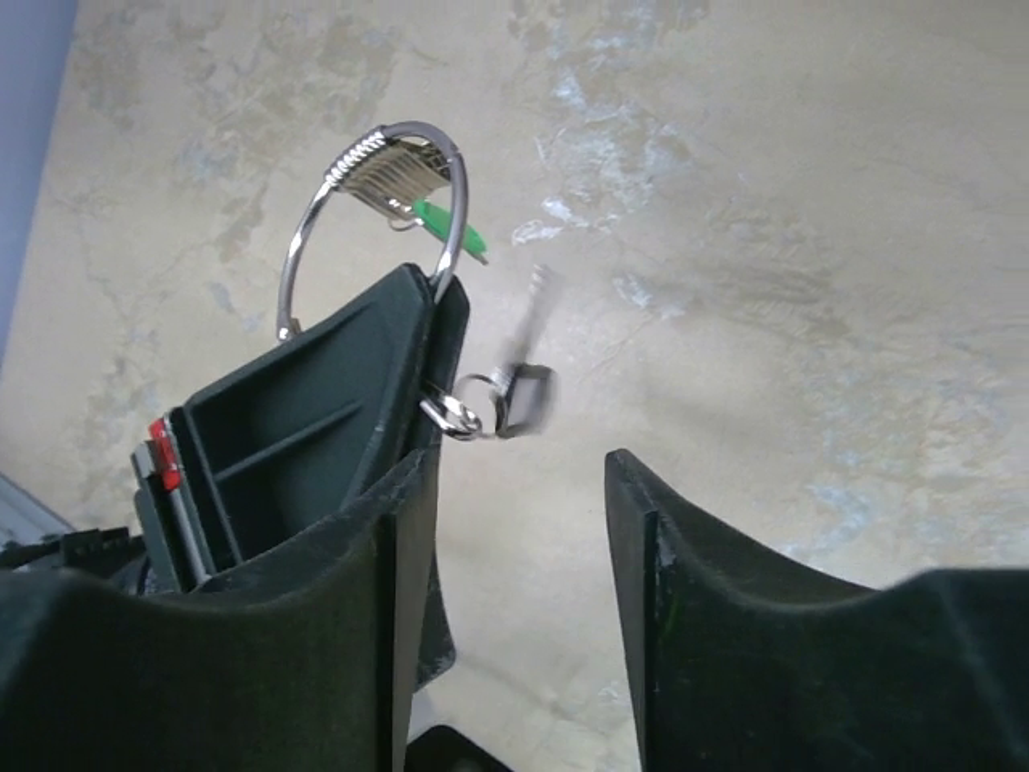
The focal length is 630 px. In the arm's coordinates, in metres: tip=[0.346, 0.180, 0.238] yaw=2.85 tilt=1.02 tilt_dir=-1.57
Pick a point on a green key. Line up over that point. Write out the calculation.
Green key: at (434, 217)
Going straight down, the gripper lands at: (695, 444)
Gap right in the picture ≈ -0.065 m
Gap up in the picture ≈ 0.087 m
Picture right, in the arm's axes = (cos(yaw), sin(yaw)) = (cos(2.85), sin(2.85)) = (-0.958, 0.287)
Picture up, in the arm's axes = (-sin(yaw), cos(yaw)) = (-0.287, -0.958)
Move = gap right × picture right + gap up × picture up = -0.065 × (-0.958, 0.287) + 0.087 × (-0.287, -0.958) = (0.037, -0.102) m
Target = tip + move = (0.346, 0.180) + (0.037, -0.102) = (0.383, 0.078) m
Distance to move = √(0.037² + (-0.102)²) = 0.109 m
Lined up to begin with (within 0.02 m)? 0.109 ≥ 0.02, so no
